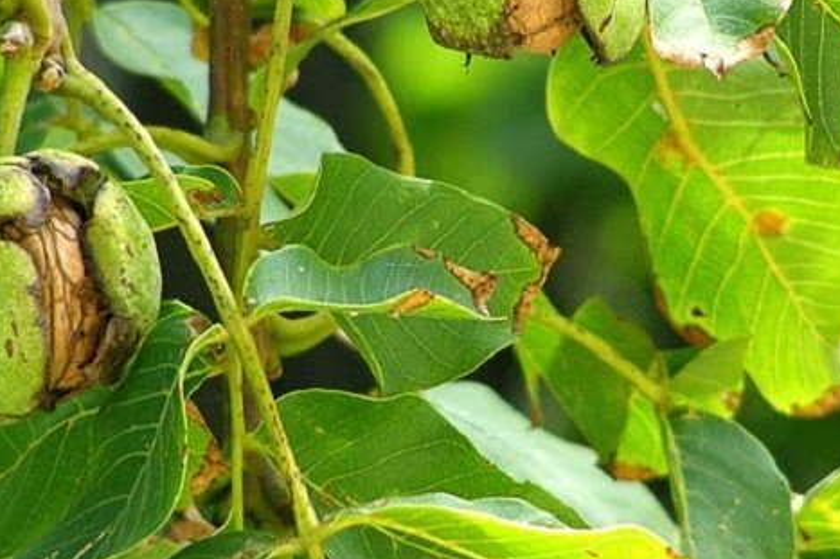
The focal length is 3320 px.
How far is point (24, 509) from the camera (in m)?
0.599
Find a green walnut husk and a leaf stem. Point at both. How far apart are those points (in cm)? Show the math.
Green walnut husk: pixel (22, 284), depth ≈ 55.1 cm
Leaf stem: pixel (378, 97), depth ≈ 70.0 cm
Offset in the image plane ≈ 6.7 cm
Depth offset = 70.0 - 55.1 = 14.9 cm
Total distance = sqrt(offset in the image plane^2 + depth offset^2) = sqrt(6.7^2 + 14.9^2) = 16.3 cm
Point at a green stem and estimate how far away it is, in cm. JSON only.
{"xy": [258, 389], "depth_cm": 57.7}
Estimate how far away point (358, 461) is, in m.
0.601
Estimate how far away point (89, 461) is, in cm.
59.1
